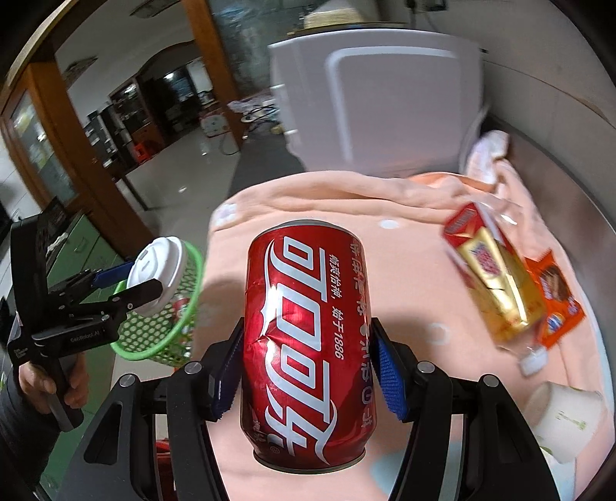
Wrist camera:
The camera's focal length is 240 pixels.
Of the dented red Coca-Cola can at pixel [308, 346] and the red-and-gold snack pack at pixel [489, 273], which lies nearer to the camera?
A) the red-and-gold snack pack B) the dented red Coca-Cola can
-> B) the dented red Coca-Cola can
Please report the distance between the lens and the peach cloth at pixel [404, 270].
A) 0.59 m B) 0.38 m C) 0.25 m D) 0.90 m
-> C) 0.25 m
Compute the depth of the spot at [235, 128] in camera coordinates.
A) 0.92 m B) 1.39 m C) 2.11 m D) 0.61 m
-> A) 0.92 m
I'd like the distance from the camera to the spot at [432, 220].
A) 0.64 m B) 0.28 m C) 0.42 m
-> B) 0.28 m
Need depth of the spot at [356, 388] from the camera.
A) 0.04 m B) 0.02 m C) 0.01 m D) 0.08 m
-> D) 0.08 m
Does the spot at [237, 258] sit beyond the 0.1 m mark from the camera?
A) Yes B) No
-> A) Yes
Say the depth of the spot at [289, 207].
A) 0.21 m B) 0.35 m C) 0.12 m
-> B) 0.35 m
